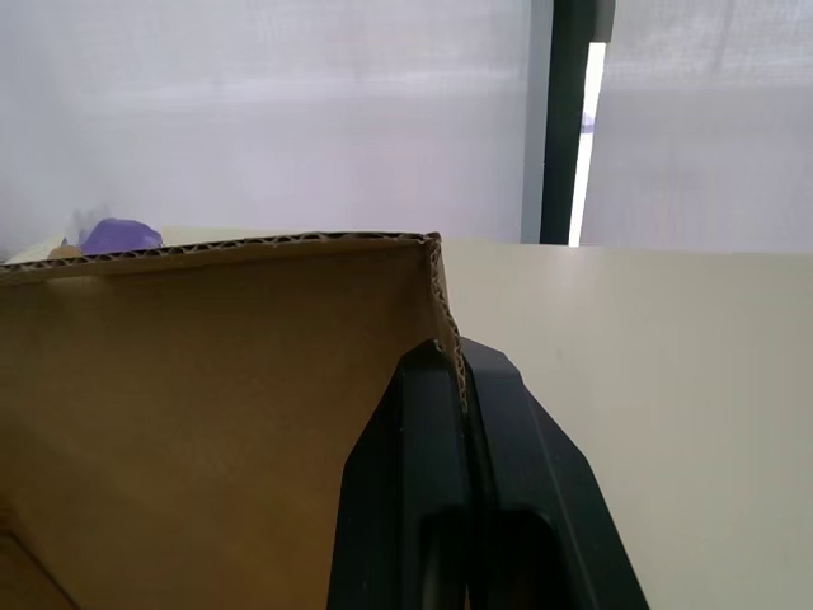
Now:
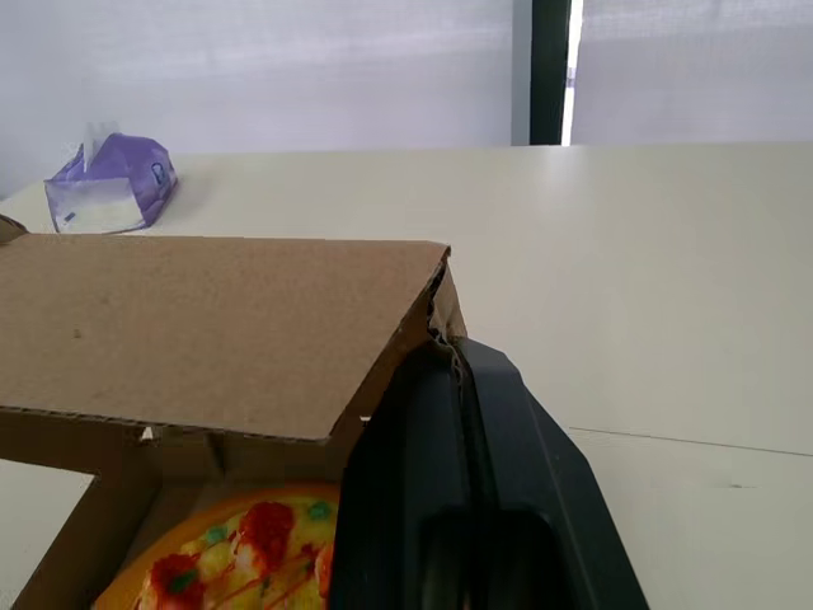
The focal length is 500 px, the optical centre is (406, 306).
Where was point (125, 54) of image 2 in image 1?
[122, 119]
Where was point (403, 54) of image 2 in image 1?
[405, 131]
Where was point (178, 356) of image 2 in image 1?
moved
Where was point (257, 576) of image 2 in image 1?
out of view
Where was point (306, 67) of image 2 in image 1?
[306, 140]
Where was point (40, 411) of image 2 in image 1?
on the gripper
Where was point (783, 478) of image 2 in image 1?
out of view
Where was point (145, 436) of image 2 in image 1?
out of view
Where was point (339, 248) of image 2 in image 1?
moved
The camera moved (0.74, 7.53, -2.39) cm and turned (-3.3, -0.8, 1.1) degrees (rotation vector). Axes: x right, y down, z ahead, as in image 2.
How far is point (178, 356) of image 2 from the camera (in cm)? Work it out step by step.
Same point in image 1: it moved, so can't triangulate
Depth ≈ 7.5 cm
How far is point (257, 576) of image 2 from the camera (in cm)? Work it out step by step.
Same point in image 1: out of view, so can't triangulate
Depth ≈ 20.2 cm
